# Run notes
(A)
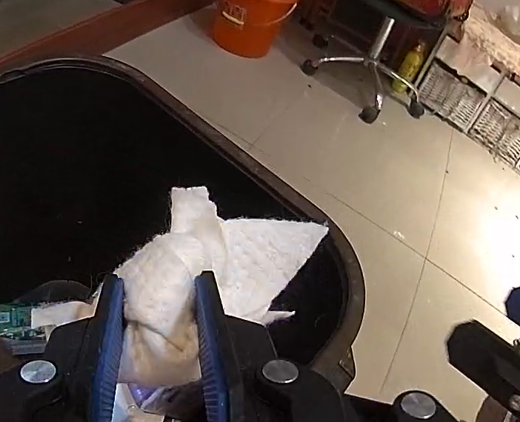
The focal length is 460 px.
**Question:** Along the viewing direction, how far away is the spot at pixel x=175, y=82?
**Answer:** From the lens, the spot at pixel x=175, y=82 is about 1339 mm away.

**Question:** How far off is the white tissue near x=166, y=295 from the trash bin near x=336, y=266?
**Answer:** The trash bin near x=336, y=266 and the white tissue near x=166, y=295 sit about 173 mm from each other.

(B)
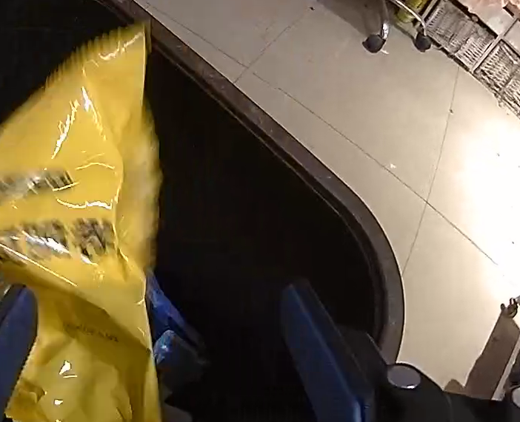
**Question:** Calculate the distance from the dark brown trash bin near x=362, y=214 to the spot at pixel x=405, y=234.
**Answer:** Measured point to point, the dark brown trash bin near x=362, y=214 and the spot at pixel x=405, y=234 are 898 mm apart.

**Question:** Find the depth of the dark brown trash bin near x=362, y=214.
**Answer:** From where the picture was taken, the dark brown trash bin near x=362, y=214 is about 217 mm away.

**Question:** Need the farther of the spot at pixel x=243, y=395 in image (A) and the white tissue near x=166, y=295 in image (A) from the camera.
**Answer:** Ranking the spot at pixel x=243, y=395 in image (A) and the white tissue near x=166, y=295 in image (A) by depth, the farther comes out as the white tissue near x=166, y=295 in image (A).

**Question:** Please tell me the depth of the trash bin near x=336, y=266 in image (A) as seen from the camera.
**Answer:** The trash bin near x=336, y=266 in image (A) lies at roughly 276 mm from the camera.

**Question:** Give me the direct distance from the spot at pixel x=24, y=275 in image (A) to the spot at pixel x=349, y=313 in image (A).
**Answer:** The vector from the spot at pixel x=24, y=275 in image (A) to the spot at pixel x=349, y=313 in image (A) has a length of 367 mm.

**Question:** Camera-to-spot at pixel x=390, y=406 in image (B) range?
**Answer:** The camera sees the spot at pixel x=390, y=406 in image (B) at a depth of 75 mm.

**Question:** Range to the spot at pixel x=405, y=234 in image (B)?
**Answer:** From where the picture was taken, the spot at pixel x=405, y=234 in image (B) is about 1060 mm away.

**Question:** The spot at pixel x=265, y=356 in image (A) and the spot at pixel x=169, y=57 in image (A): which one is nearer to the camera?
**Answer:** Depth-wise, of the spot at pixel x=265, y=356 in image (A) and the spot at pixel x=169, y=57 in image (A), the nearer is the spot at pixel x=265, y=356 in image (A).

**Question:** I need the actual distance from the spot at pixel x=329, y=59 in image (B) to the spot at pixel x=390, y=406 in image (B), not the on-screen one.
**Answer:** The straight-line distance between the spot at pixel x=329, y=59 in image (B) and the spot at pixel x=390, y=406 in image (B) is 1320 mm.

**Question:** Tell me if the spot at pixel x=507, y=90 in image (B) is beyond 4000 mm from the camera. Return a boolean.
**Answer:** False

